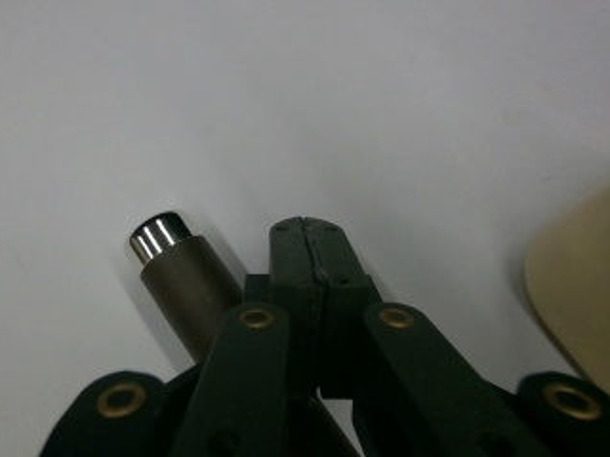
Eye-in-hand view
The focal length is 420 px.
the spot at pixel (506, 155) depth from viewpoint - 5.5 inches
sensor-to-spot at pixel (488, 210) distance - 5.1 inches
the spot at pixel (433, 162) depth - 5.3 inches
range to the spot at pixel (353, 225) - 4.9 inches
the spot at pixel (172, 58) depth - 5.6 inches
